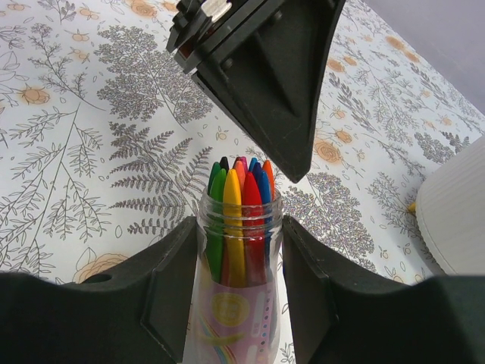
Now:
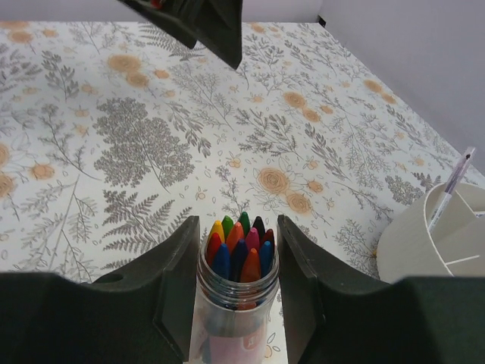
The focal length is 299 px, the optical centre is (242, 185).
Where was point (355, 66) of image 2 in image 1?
[376, 21]
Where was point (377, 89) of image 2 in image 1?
[400, 46]
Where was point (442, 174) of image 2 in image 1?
[470, 136]
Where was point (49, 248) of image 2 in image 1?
[46, 180]
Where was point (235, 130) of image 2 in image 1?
hidden
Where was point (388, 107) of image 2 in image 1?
[412, 65]
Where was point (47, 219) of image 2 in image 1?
[42, 149]
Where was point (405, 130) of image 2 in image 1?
[430, 89]
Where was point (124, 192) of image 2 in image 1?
[134, 125]
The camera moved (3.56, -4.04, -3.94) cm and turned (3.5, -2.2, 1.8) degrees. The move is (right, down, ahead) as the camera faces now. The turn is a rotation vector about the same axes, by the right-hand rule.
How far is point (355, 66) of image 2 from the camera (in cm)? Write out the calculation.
In image 1: (376, 21)
Lens distortion: small
Corrected for the turn = (376, 21) rotated by (-3.5, 2.2, -1.8) degrees = (381, 37)
Shift in y = 37 − 66 = -29 px
Pixels from centre = 37 − 185 = -148 px
Depth = (focal length × move down − pixels from centre × move ahead) ÷ shift = (299 × (-4.04) − (-148) × (-3.94)) ÷ (-29) = (-1207.96 − 583.12) ÷ (-29) = -1791.08 ÷ (-29) = 61.8 cm
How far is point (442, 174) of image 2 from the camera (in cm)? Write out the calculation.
In image 1: (470, 136)
Lens distortion: small
Corrected for the turn = (470, 136) rotated by (-3.5, 2.2, -1.8) degrees = (485, 146)
Shift in x = 485 − 442 = 43 px
Pixels from centre = 485 − 242 = 243 px
Depth = (focal length × move right − pixels from centre × move ahead) ÷ shift = (299 × 3.56 − 243 × (-3.94)) ÷ 43 = (1064.44 − (-957.42)) ÷ 43 = 2021.86 ÷ 43 = 47.0 cm
